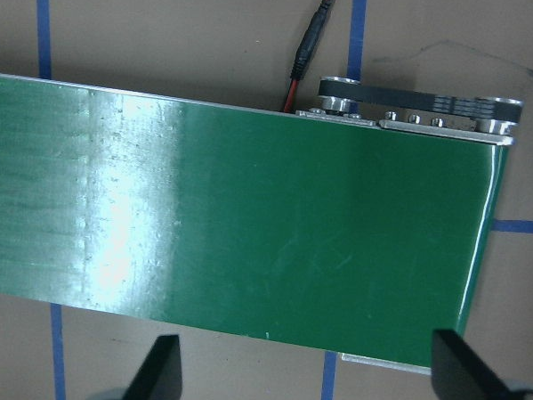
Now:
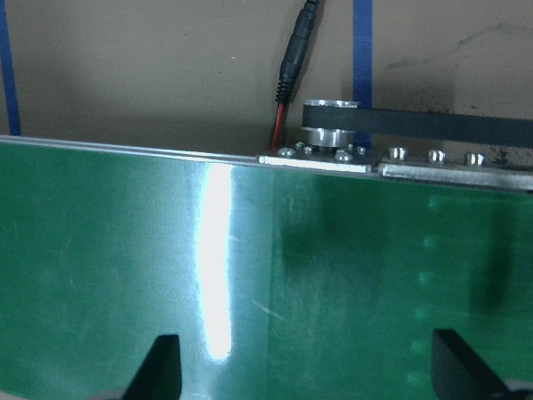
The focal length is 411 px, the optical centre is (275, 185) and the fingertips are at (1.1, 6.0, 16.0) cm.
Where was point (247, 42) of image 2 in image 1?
[270, 31]
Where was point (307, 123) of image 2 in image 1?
[323, 92]
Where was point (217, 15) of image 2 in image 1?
[248, 7]
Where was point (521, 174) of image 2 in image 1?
[464, 130]
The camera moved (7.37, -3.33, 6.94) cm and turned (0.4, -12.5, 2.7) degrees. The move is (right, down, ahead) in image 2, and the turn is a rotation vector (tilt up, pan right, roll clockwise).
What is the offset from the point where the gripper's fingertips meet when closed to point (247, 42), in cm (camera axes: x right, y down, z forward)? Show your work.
Match in image 1: (270, 31)
Lens distortion: small
Corrected for the turn = (270, 31) rotated by (-0.4, 12.5, -2.7) degrees = (353, 30)
Disparity in x = 353 - 247 = 106 px
Pixels from centre = 353 - 275 = 78 px
Depth = (focal length × move right - pixels from centre × move ahead) / disparity = (411 × 7.37 - 78 × 6.94) / 106 = (3029.07 - 541.32) / 106 = 2487.75 / 106 = 23.5 cm
Right of the camera = (x - centre x) × depth / focal length = (247 - 275) × 23.5 / 411 = -1.6 cm
Down from the camera = (y - centre y) × depth / focal length = (42 - 185) × 23.5 / 411 = -8.2 cm
From the fingertips = (right, down, depth) - fingertips = (-1.6, -8.2, 23.5) - (1.1, 6.0, 16.0) = (-2.7, -14.2, 7.5) cm
Would the fingertips close on that exact spot? no
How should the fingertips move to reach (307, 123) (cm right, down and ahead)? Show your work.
Match in image 1: (323, 92)
Lens distortion: small
Corrected for the turn = (323, 92) rotated by (-0.4, 12.5, -2.7) degrees = (413, 86)
Disparity in x = 413 - 307 = 106 px
Pixels from centre = 413 - 275 = 138 px
Depth = (focal length × move right - pixels from centre × move ahead) / disparity = (411 × 7.37 - 138 × 6.94) / 106 = (3029.07 - 957.72) / 106 = 2071.35 / 106 = 19.5 cm
Right of the camera = (x - centre x) × depth / focal length = (307 - 275) × 19.5 / 411 = 1.5 cm
Down from the camera = (y - centre y) × depth / focal length = (123 - 185) × 19.5 / 411 = -2.9 cm
From the fingertips = (right, down, depth) - fingertips = (1.5, -2.9, 19.5) - (1.1, 6.0, 16.0) = (0.4, -8.9, 3.5) cm
Would the fingertips close on that exact spot? no
